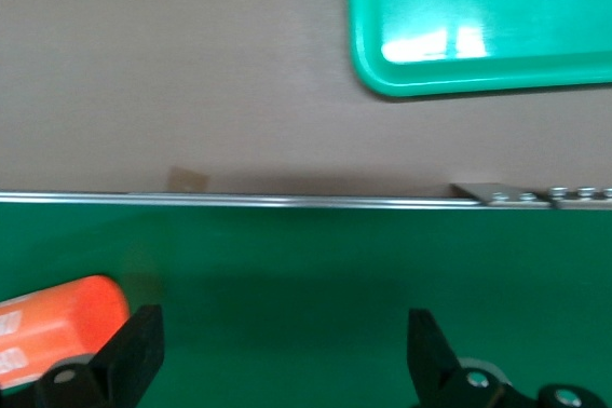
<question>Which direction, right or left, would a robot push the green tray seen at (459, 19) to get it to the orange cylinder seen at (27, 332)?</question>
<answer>left</answer>
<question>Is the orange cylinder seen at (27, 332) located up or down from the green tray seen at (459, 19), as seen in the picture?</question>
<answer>down</answer>
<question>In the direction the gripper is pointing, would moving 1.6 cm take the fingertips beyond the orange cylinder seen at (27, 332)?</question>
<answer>no</answer>
